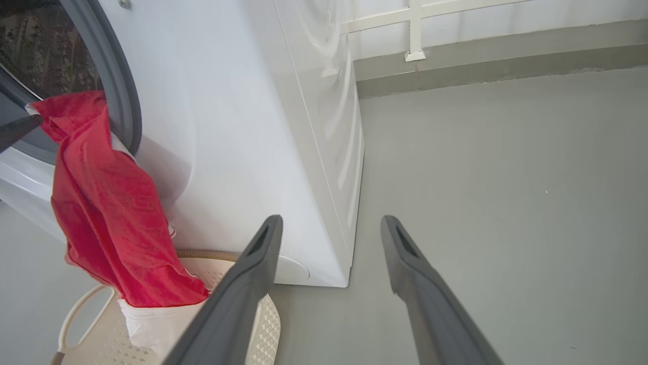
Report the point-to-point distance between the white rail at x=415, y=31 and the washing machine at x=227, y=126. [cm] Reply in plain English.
The direct distance between the white rail at x=415, y=31 and the washing machine at x=227, y=126 works out to 99.3 centimetres.
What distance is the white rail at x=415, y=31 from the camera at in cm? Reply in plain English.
The estimated depth of the white rail at x=415, y=31 from the camera is 91.2 centimetres.
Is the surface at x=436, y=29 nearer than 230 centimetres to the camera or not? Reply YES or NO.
YES
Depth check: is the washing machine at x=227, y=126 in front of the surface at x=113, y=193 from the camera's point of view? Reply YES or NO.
YES
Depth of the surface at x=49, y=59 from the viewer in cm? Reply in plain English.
The surface at x=49, y=59 lies at roughly 45.6 centimetres from the camera.
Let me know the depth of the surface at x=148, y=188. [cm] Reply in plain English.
The surface at x=148, y=188 appears at a camera distance of 29.2 centimetres.
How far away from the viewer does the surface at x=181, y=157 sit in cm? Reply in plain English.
The depth of the surface at x=181, y=157 is 28.7 centimetres.
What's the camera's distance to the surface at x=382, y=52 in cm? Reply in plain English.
Relative to the camera, the surface at x=382, y=52 sits at a depth of 104.9 centimetres.
